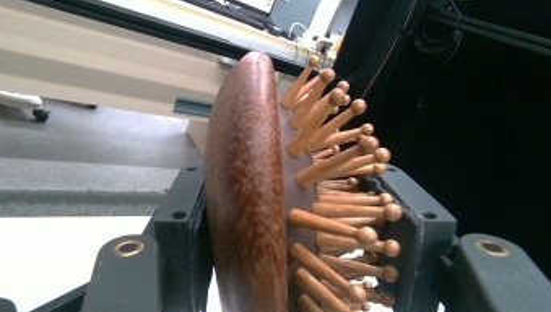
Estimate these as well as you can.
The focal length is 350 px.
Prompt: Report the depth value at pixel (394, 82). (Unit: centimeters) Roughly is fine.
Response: 135 cm

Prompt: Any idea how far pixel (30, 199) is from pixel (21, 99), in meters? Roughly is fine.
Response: 0.60 m

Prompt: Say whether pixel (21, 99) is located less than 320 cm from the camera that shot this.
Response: yes

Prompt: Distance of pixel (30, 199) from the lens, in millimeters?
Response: 1123 mm

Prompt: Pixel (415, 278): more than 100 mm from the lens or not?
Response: no

